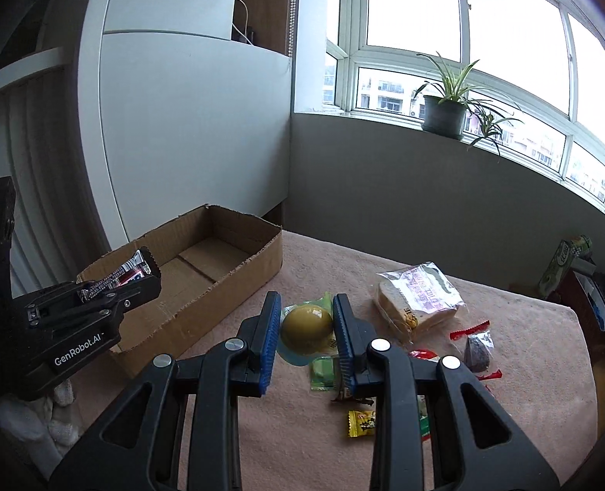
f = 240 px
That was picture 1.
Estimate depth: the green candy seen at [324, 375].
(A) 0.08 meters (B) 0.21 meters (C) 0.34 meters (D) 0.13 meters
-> B
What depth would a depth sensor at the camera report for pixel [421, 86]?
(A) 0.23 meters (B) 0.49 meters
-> B
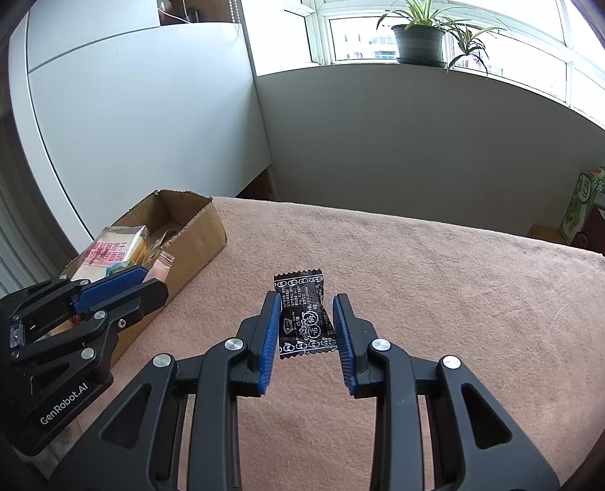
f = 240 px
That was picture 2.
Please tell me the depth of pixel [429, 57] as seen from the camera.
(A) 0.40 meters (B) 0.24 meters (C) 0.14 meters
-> A
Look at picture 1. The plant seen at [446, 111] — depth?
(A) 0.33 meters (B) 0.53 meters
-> B
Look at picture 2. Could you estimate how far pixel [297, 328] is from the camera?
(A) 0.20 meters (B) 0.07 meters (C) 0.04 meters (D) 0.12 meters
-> D
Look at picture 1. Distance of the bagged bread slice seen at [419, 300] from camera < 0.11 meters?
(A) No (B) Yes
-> A
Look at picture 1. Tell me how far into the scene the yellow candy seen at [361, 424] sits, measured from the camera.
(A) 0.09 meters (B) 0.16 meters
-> B
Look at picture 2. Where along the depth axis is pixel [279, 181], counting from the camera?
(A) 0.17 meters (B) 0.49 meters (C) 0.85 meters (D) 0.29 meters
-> C
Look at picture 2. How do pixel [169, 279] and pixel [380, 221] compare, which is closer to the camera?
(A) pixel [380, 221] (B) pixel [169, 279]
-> B
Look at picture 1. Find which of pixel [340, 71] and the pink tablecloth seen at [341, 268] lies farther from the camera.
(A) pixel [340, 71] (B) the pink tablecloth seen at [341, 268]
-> A
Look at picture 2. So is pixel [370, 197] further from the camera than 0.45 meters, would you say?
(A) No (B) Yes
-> B
